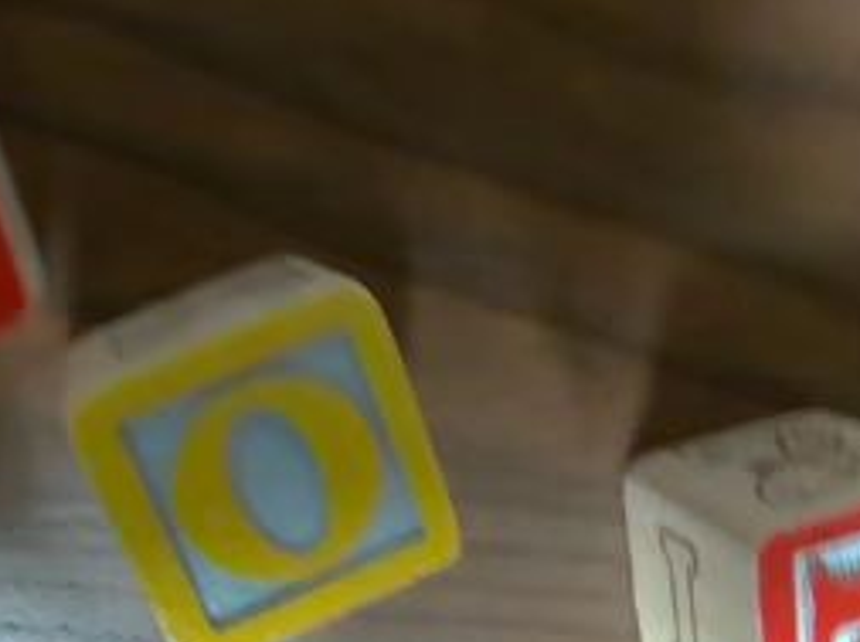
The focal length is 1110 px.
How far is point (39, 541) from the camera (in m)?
0.13
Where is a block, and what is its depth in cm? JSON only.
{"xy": [243, 416], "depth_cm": 9.9}
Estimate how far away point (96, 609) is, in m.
0.13
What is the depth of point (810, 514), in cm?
11.5
